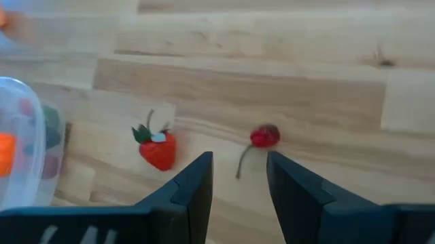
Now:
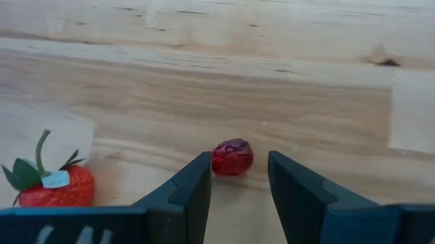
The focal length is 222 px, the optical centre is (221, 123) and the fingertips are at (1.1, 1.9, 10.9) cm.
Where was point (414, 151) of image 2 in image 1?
[401, 130]
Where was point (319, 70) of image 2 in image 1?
[329, 70]
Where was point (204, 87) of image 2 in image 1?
[247, 84]
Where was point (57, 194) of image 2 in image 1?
[159, 145]
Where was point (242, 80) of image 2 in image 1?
[273, 78]
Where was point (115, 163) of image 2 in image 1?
[188, 133]
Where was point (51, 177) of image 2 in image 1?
[155, 136]
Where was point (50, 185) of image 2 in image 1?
[155, 140]
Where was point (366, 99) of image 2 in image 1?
[365, 91]
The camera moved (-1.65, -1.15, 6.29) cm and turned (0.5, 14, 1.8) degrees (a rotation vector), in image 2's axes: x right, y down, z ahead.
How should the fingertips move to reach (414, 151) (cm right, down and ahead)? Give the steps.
Same point in image 1: (401, 130)
Lens distortion: small
Corrected for the turn = (401, 130) rotated by (-0.5, -14, -1.8) degrees = (325, 127)
Shift in x = 325 − 414 = -89 px
Pixels from centre = 325 − 221 = 104 px
Depth = (focal length × move right − pixels from centre × move ahead) ÷ shift = (222 × (-1.65) − 104 × 6.29) ÷ (-89) = (-366.3 − 654.16) ÷ (-89) = -1020.46 ÷ (-89) = 11.5 cm
Right of the camera = (x − centre x) × depth ÷ focal length = (414 − 221) × 11.5 ÷ 222 = 10.0 cm
Down from the camera = (y − centre y) × depth ÷ focal length = (151 − 123) × 11.5 ÷ 222 = 1.5 cm
Offset = (right, down, depth) − fingertips = (10.0, 1.5, 11.5) − (1.1, 1.9, 10.9) = (8.9, -0.4, 0.6) cm
Would closing now pinch that exact spot? no
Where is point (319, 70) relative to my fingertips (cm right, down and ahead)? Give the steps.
Same point in image 1: (329, 70)
Lens distortion: small
Corrected for the turn = (329, 70) rotated by (-0.5, -14, -1.8) degrees = (266, 74)
Shift in x = 266 − 319 = -53 px
Pixels from centre = 266 − 221 = 45 px
Depth = (focal length × move right − pixels from centre × move ahead) ÷ shift = (222 × (-1.65) − 45 × 6.29) ÷ (-53) = (-366.3 − 283.05) ÷ (-53) = -649.35 ÷ (-53) = 12.3 cm
Right of the camera = (x − centre x) × depth ÷ focal length = (319 − 221) × 12.3 ÷ 222 = 5.4 cm
Down from the camera = (y − centre y) × depth ÷ focal length = (70 − 123) × 12.3 ÷ 222 = -2.9 cm
Offset = (right, down, depth) − fingertips = (5.4, -2.9, 12.3) − (1.1, 1.9, 10.9) = (4.3, -4.8, 1.4) cm
Would closing now pinch that exact spot? no
